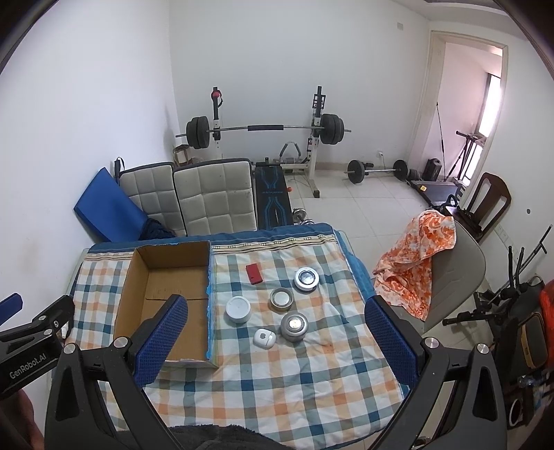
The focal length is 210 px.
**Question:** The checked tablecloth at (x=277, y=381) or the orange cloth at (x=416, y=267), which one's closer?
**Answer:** the checked tablecloth

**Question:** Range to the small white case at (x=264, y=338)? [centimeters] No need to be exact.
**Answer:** approximately 51 cm

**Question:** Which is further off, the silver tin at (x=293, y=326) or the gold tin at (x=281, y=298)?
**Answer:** the gold tin

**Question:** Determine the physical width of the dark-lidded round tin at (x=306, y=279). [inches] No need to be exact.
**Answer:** approximately 3 in

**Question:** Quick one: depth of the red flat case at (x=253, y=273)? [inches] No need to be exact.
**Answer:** approximately 26 in

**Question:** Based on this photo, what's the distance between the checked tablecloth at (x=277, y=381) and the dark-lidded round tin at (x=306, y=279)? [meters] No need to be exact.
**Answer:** approximately 0.32 m

